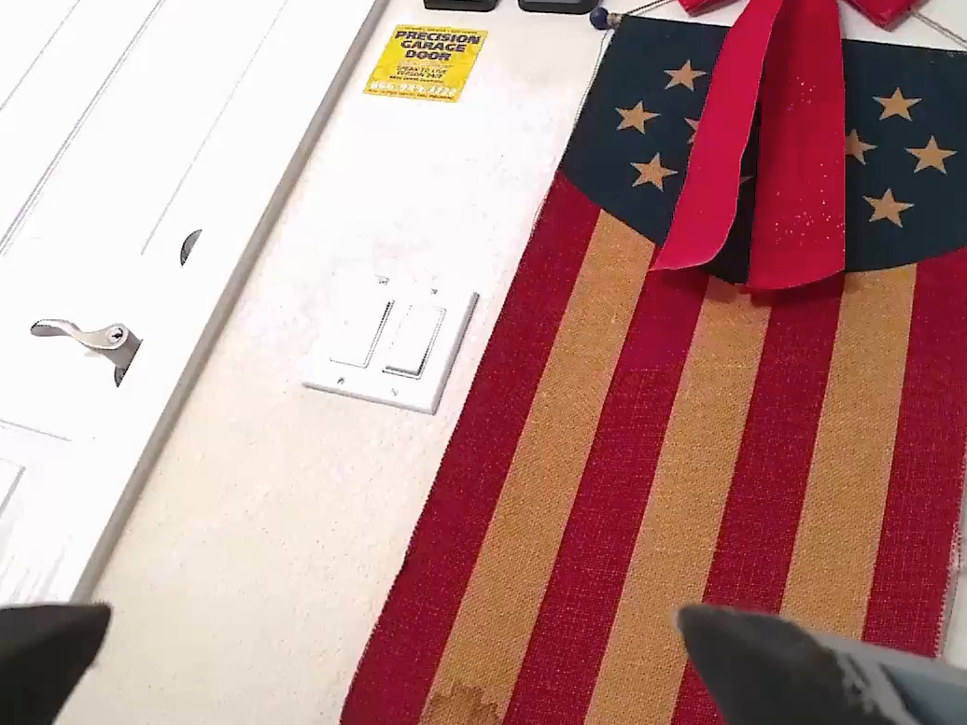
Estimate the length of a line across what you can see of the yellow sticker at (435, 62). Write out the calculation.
Physical span ≈ 9.8 cm
Edges: (379, 58), (473, 66)
Apparent span = sqrt((473 - 379)^2 + (66 - 58)^2) = 94 px
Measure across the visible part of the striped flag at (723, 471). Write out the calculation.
Physical span ≈ 33.4 cm
Edges: (464, 408), (956, 528)
Apparent span = sqrt((956 - 464)^2 + (528 - 408)^2) = 506 px
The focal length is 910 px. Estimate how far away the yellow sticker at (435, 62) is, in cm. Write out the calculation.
Distance from the camera = focal length * physical span / apparent span = 910 * 9.8 / 94 = 94.9 cm
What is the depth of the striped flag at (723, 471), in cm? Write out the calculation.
Distance from the camera = focal length * physical span / apparent span = 910 * 33.4 / 506 = 60.1 cm
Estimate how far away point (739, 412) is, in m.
0.62
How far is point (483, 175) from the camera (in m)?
0.80
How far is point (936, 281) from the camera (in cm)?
63.7
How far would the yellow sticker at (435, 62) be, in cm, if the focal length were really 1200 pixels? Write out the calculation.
Distance from the camera = focal length * physical span / apparent span = 1200 * 9.8 / 94 = 125.1 cm
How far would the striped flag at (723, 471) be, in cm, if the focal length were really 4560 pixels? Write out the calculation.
Distance from the camera = focal length * physical span / apparent span = 4560 * 33.4 / 506 = 301.0 cm
